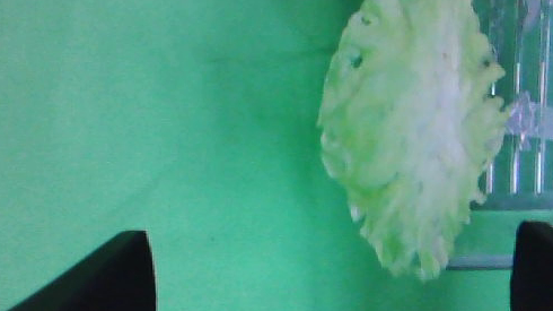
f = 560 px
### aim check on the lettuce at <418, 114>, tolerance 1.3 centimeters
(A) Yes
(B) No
(B) No

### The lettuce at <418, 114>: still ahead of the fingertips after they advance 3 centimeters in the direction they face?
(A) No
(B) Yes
(B) Yes

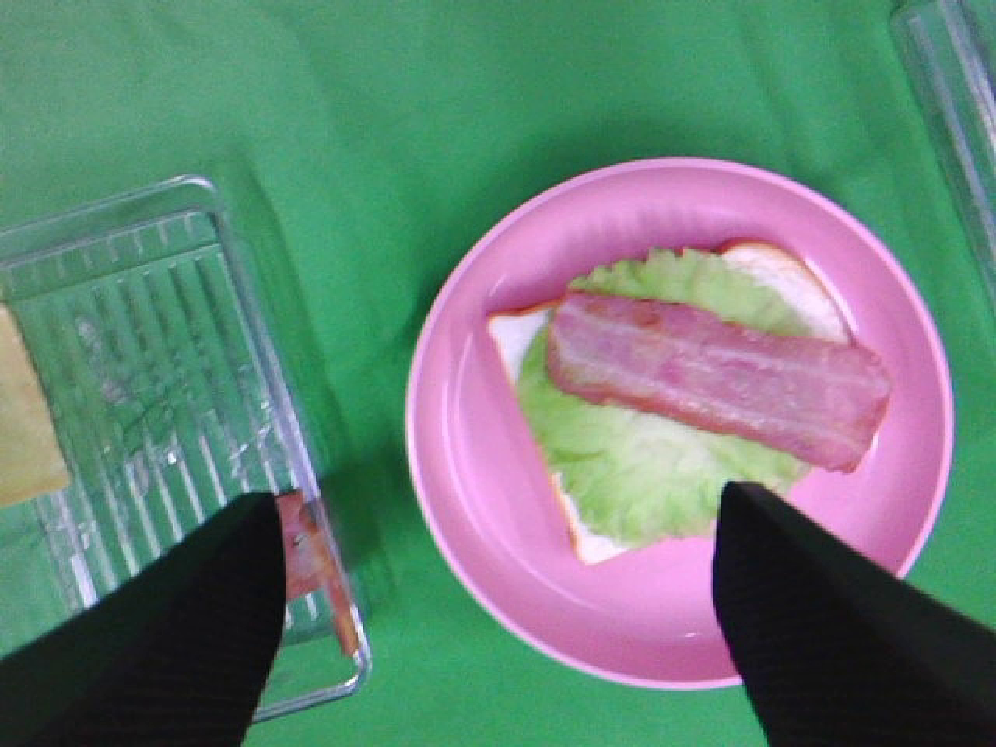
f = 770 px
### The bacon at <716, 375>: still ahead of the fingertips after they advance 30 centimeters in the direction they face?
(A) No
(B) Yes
(A) No

